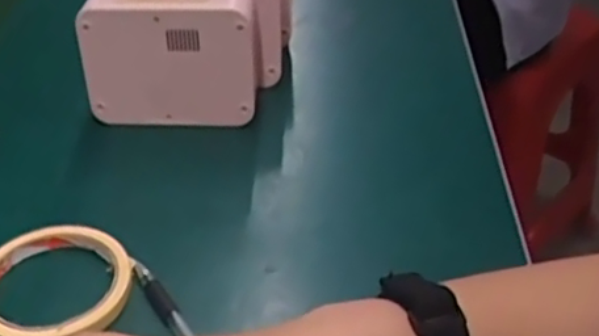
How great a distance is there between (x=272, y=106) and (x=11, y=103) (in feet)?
0.696

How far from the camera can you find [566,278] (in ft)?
1.309

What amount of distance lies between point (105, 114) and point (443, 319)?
33.8cm

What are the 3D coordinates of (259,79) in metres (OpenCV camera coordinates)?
(-0.033, -0.073, 0.619)

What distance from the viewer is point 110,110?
579 mm

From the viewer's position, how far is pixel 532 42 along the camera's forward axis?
3.870 ft

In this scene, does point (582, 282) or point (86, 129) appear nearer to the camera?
point (582, 282)

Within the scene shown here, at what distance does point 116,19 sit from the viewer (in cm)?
53.6

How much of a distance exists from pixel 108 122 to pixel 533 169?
1050mm

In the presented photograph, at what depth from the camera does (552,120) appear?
4.533ft

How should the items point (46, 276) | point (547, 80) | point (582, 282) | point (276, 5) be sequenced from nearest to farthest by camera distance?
point (582, 282)
point (46, 276)
point (276, 5)
point (547, 80)

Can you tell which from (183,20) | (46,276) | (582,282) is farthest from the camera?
(183,20)

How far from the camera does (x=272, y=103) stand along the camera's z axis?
0.639 meters

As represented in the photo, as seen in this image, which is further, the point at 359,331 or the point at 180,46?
the point at 180,46

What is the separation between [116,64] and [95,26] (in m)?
0.032

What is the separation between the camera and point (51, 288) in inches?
18.57

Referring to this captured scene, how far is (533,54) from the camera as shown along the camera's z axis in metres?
1.171

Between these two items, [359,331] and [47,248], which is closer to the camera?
[359,331]

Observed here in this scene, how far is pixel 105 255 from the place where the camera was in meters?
0.471

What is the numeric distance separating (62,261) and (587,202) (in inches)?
50.60

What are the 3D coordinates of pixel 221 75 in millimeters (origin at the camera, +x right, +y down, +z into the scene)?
(-58, -69, 558)

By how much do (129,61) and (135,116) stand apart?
0.047 metres

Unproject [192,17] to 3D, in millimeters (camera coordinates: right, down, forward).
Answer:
(-76, -106, 528)
